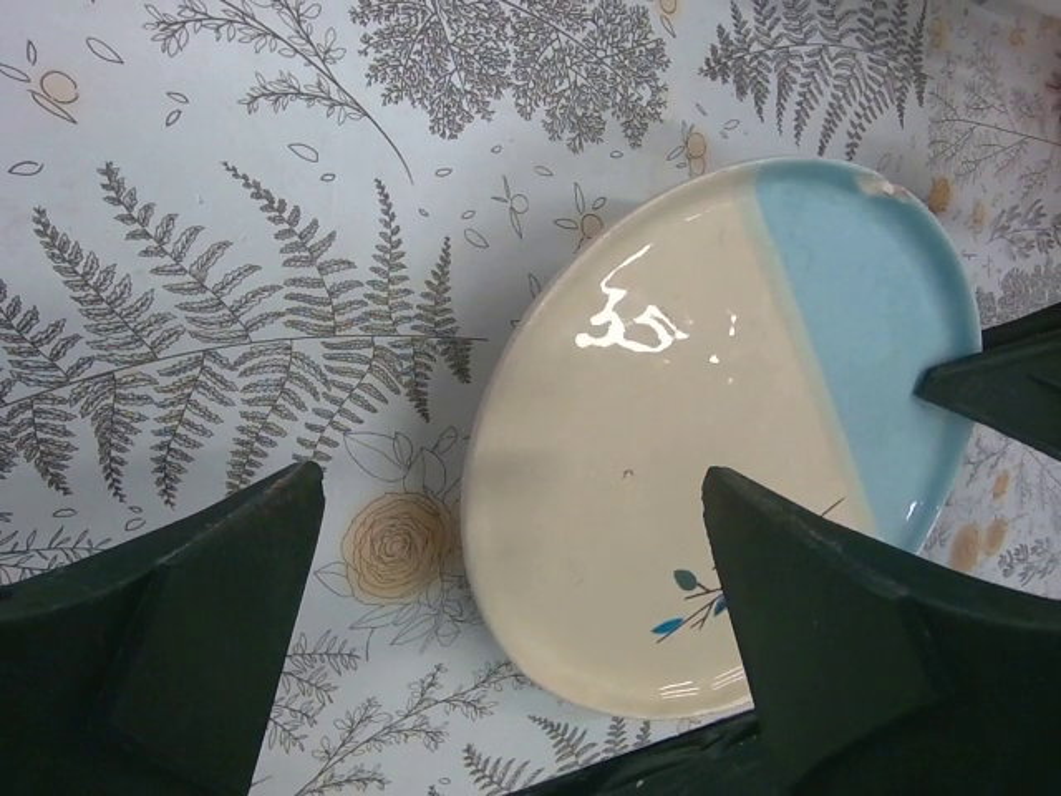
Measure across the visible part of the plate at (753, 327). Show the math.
True span: about 19.9 cm
Opposite edges: (494, 631), (941, 228)
Span in the image = sqrt((941 - 494)^2 + (631 - 228)^2) = 602 px
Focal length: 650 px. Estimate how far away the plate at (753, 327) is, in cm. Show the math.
Depth = focal length * true span / span in the image = 650 * 19.9 / 602 = 21.5 cm
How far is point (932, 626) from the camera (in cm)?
6.8
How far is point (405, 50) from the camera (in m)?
0.20
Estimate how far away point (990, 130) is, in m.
0.36
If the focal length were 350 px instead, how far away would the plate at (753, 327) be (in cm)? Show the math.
Depth = focal length * true span / span in the image = 350 * 19.9 / 602 = 11.6 cm
